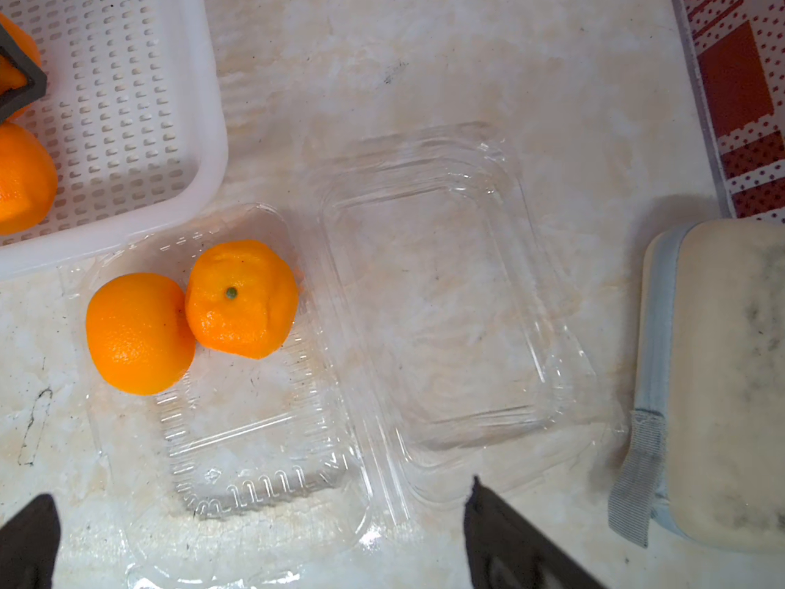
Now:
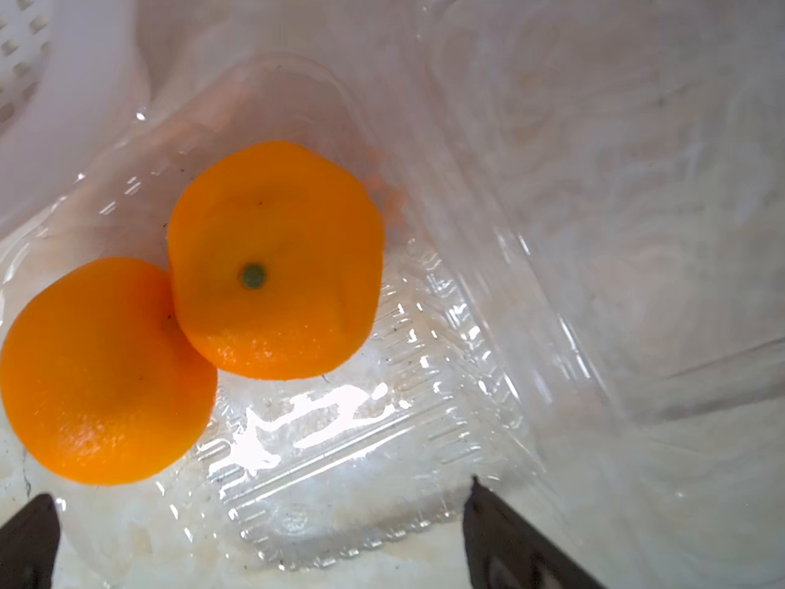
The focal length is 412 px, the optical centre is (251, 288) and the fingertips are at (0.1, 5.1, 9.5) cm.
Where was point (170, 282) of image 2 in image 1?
[186, 290]
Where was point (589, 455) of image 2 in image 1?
[391, 464]
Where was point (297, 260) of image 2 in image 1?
[253, 292]
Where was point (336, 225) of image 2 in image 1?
[272, 282]
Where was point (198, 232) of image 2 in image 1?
[209, 268]
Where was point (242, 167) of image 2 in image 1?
[239, 244]
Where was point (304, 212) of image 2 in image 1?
[260, 272]
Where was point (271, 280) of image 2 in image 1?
[239, 297]
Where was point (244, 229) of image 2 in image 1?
[232, 271]
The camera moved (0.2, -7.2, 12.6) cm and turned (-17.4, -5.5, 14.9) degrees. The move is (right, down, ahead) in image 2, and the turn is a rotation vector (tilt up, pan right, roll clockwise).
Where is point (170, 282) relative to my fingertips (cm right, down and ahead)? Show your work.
Match in image 1: (186, 290)
Lens distortion: small
Corrected for the turn = (186, 290) rotated by (17.4, 5.5, -14.9) degrees = (210, 176)
Parallax in y = 176 - 282 = -106 px
Pixels from centre = 176 - 288 = -112 px
Depth = (focal length · move down - pixels from centre · move ahead) / parallax = (412 · (-7.2) - (-112) · 12.6) / (-106) = (-2966.4 - (-1411.2)) / (-106) = -1555.2 / (-106) = 14.7 cm
Right of the camera = (x - centre x) · depth / focal length = (170 - 251) · 14.7 / 412 = -2.9 cm
Down from the camera = (y - centre y) · depth / focal length = (282 - 288) · 14.7 / 412 = -0.2 cm
Offset = (right, down, depth) - fingertips = (-2.9, -0.2, 14.7) - (0.1, 5.1, 9.5) = (-3.0, -5.3, 5.2) cm
Is that point where the fingertips would close? no
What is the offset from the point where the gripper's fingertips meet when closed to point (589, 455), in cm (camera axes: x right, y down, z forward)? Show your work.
Match in image 1: (391, 464)
Lens distortion: small
Corrected for the turn = (391, 464) rotated by (17.4, 5.5, -14.9) degrees = (450, 290)
Parallax in y = 290 - 455 = -165 px
Pixels from centre = 290 - 288 = 2 px
Depth = (focal length · move down - pixels from centre · move ahead) / parallax = (412 · (-7.2) - 2 · 12.6) / (-165) = (-2966.4 - 25.2) / (-165) = -2991.6 / (-165) = 18.1 cm
Right of the camera ≈ 14.9 cm
Down from the camera ≈ 6.9 cm
Offset = (right, down, depth) - fingertips = (14.9, 6.9, 18.1) - (0.1, 5.1, 9.5) = (14.8, 1.8, 8.6) cm
Is that point where the fingertips would close? no
